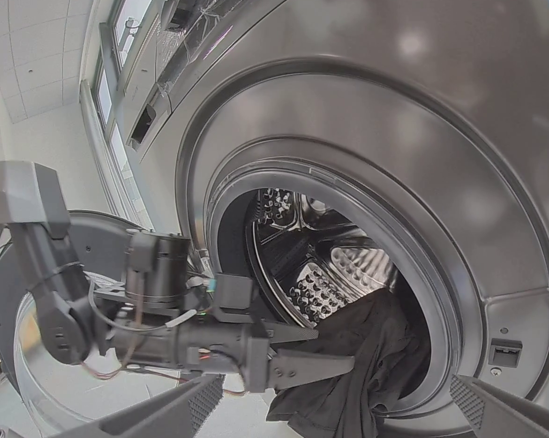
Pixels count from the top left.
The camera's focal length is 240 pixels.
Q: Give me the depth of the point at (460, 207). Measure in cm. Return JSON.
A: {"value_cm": 10.3}
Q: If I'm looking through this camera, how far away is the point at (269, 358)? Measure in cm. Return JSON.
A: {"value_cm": 18.0}
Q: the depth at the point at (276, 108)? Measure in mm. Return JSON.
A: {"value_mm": 170}
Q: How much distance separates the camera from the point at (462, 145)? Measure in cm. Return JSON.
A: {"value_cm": 9.1}
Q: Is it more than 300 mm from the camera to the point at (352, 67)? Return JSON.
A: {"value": false}
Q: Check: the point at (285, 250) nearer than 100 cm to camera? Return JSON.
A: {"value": true}
